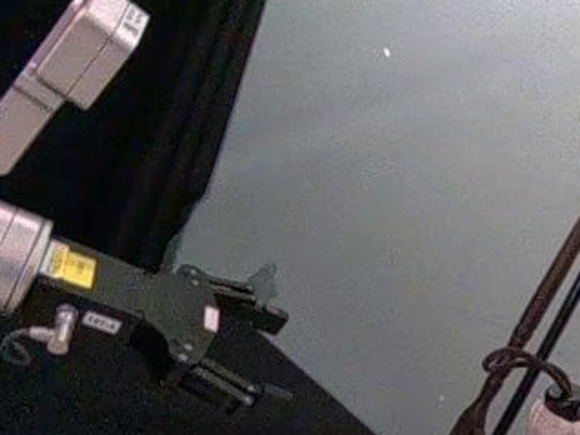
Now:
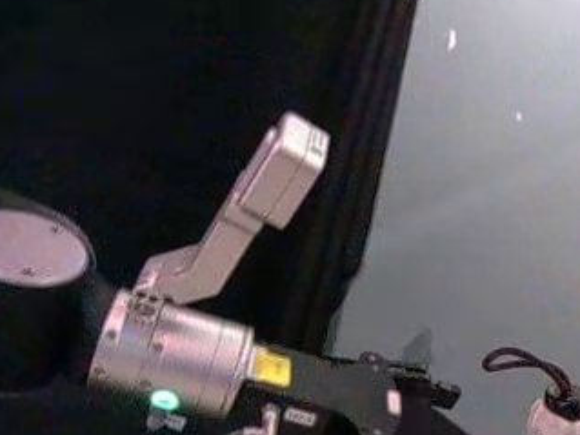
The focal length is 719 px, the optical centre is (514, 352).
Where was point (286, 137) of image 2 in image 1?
[94, 6]
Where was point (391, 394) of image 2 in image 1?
[209, 310]
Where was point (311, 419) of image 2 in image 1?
[115, 326]
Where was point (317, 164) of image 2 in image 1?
[130, 43]
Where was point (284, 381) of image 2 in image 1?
[86, 282]
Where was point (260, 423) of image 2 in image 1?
[53, 323]
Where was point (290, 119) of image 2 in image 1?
out of view
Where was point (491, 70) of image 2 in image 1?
out of view
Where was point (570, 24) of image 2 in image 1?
out of view
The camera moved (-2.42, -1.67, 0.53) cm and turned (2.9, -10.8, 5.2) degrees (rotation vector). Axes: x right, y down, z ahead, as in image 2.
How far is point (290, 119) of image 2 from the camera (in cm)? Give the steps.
Match in image 1: out of view, so can't triangulate
Depth by eye ≈ 34.5 cm
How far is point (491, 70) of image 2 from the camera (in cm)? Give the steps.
Match in image 1: out of view, so can't triangulate
Depth by eye ≈ 91.1 cm
